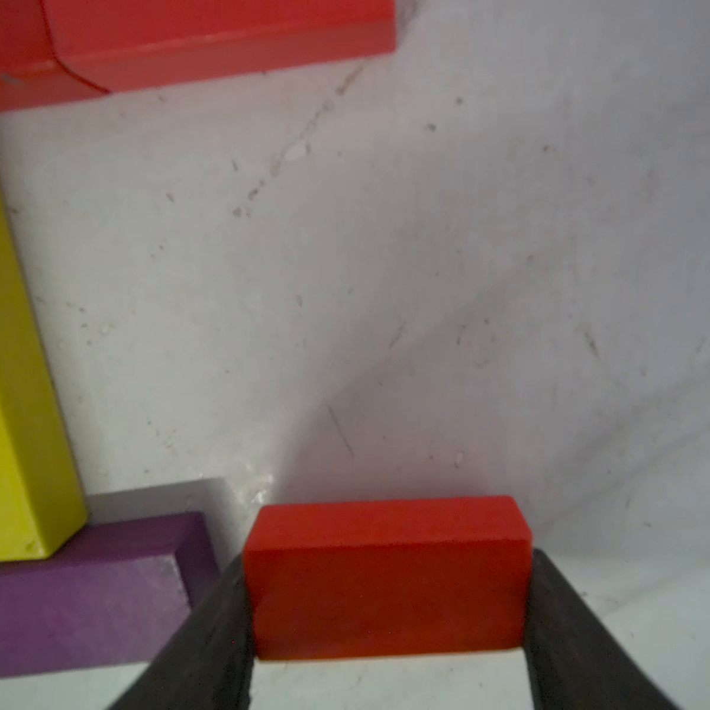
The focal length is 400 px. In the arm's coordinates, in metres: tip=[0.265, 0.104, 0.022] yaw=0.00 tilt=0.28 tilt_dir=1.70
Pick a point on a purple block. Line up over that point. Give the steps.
Purple block: pixel (70, 597)
Where the gripper would land: (388, 575)
Gap right in the image ≈ -0.076 m
Gap up in the image ≈ -0.005 m
Image right, in the arm's axes = (cos(yaw), sin(yaw)) = (cos(0.00), sin(0.00)) = (1.000, 0.000)
Image up, in the arm's axes = (-sin(yaw), cos(yaw)) = (0.000, 1.000)
Move = gap right * image right + gap up * image up = -0.076 * (1.000, 0.000) + (-0.005) * (0.000, 1.000) = (-0.076, -0.005) m
Target = tip + move = (0.265, 0.104) + (-0.076, -0.005) = (0.189, 0.099) m
Length of the move = sqrt((-0.076)^2 + (-0.005)^2) = 0.076 m
Lined up before the move (within 0.02 m)? 0.076 >= 0.02, so no
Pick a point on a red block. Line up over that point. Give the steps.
Red block: pixel (387, 548)
Where the gripper would land: (388, 575)
Gap right in the image ≈ 0.000 m
Gap up in the image ≈ 0.013 m
Image right, in the arm's axes = (cos(yaw), sin(yaw)) = (cos(0.00), sin(0.00)) = (1.000, 0.000)
Image up, in the arm's axes = (-sin(yaw), cos(yaw)) = (0.000, 1.000)
Move = gap right * image right + gap up * image up = 0.000 * (1.000, 0.000) + 0.013 * (0.000, 1.000) = (0.000, 0.013) m
Target = tip + move = (0.265, 0.104) + (0.000, 0.013) = (0.265, 0.117) m
Length of the move = sqrt(0.000^2 + 0.013^2) = 0.013 m
Lined up before the move (within 0.02 m)? 0.013 < 0.02, so yes
